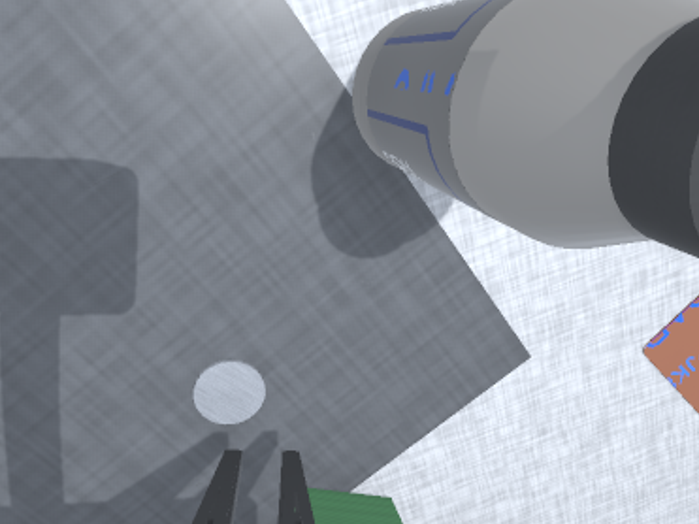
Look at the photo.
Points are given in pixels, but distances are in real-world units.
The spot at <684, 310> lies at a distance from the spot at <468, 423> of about 87 millimeters.
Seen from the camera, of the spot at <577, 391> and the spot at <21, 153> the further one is the spot at <577, 391>.
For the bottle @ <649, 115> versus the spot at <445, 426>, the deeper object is the spot at <445, 426>.
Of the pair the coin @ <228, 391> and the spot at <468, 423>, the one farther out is the spot at <468, 423>.
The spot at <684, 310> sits 218 millimeters from the camera.
